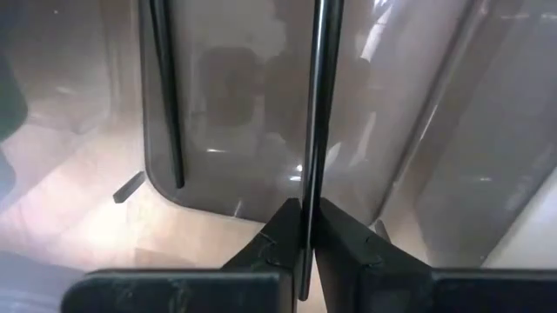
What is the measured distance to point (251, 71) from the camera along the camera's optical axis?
0.377ft

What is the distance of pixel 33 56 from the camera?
117 mm

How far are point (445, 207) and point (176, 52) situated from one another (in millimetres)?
143

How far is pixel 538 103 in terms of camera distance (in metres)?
0.111

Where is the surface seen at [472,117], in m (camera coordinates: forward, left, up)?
(0.116, -0.079, 0.017)

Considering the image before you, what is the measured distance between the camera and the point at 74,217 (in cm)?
15.9

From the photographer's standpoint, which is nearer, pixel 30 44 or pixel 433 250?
pixel 30 44

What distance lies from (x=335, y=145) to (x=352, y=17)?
2.05 inches

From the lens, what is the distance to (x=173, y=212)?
151mm

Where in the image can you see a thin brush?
[311,130]

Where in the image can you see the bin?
[231, 96]

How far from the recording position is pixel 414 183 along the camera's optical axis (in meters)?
0.132

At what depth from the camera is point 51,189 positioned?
0.151m

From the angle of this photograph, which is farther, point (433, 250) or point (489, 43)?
point (433, 250)

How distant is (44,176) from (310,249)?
145 mm

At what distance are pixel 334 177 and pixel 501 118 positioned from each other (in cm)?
7.3

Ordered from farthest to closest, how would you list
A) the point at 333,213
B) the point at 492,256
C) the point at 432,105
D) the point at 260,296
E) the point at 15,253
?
the point at 15,253 → the point at 492,256 → the point at 432,105 → the point at 333,213 → the point at 260,296

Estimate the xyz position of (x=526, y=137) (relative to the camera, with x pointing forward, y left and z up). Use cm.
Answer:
(11.8, -10.4, 0.9)

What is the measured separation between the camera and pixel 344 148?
5.03 inches
